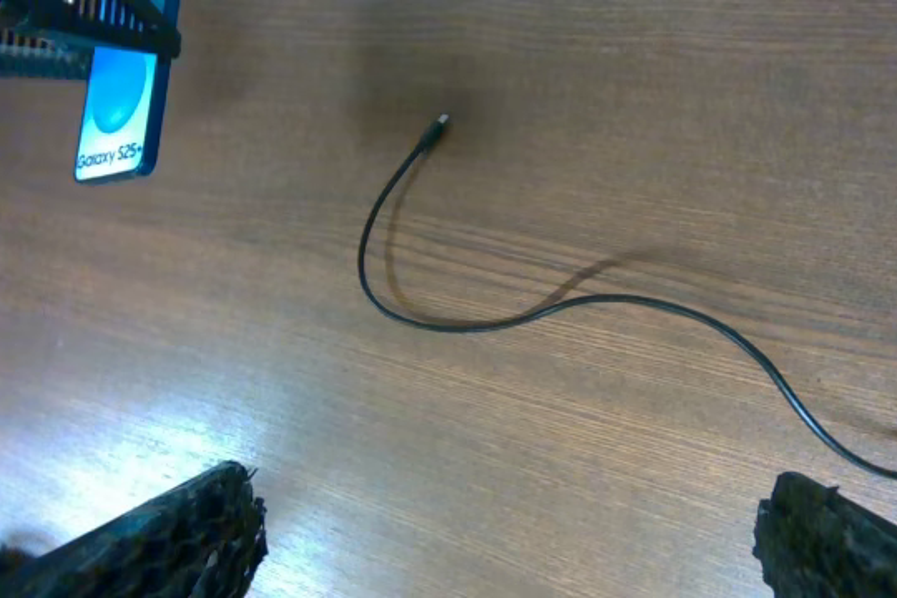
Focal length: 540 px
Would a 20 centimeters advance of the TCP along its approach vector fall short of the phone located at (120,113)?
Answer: Yes
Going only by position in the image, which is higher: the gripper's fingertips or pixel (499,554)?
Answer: The gripper's fingertips
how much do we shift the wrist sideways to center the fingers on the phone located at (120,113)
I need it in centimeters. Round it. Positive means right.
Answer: -23
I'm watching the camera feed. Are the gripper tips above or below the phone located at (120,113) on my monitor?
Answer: Below
